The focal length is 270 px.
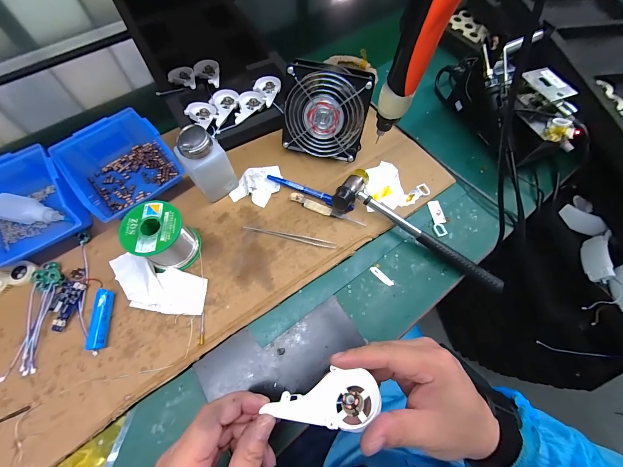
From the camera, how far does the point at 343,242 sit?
15.39 inches

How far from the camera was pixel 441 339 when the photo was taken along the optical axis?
1073 mm

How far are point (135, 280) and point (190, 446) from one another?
9.30 inches

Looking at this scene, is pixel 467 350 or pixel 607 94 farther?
pixel 467 350

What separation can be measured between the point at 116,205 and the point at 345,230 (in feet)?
1.104

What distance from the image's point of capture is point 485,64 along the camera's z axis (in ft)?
1.363

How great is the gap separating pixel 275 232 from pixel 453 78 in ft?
1.411

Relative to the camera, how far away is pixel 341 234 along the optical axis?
1.301 ft

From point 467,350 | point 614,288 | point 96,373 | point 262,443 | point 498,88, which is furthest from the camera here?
point 467,350

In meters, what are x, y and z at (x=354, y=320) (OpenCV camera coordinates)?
(0.056, 0.115, 0.356)

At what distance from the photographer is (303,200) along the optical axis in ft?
1.346

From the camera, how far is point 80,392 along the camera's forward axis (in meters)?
0.306

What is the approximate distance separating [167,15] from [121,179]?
0.396m

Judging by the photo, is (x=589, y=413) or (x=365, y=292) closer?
(x=365, y=292)

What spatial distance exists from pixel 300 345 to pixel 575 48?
648 mm

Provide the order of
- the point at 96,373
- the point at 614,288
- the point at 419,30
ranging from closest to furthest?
the point at 419,30 < the point at 96,373 < the point at 614,288

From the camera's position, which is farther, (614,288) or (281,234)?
(614,288)

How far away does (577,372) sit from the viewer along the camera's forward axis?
579 millimetres

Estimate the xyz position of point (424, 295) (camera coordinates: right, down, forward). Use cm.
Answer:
(15.7, 8.6, 37.6)

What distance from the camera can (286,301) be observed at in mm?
355

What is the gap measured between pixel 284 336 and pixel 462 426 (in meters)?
0.202

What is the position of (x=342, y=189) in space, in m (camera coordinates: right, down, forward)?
(0.044, -0.063, 0.385)

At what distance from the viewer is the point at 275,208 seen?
1.337ft
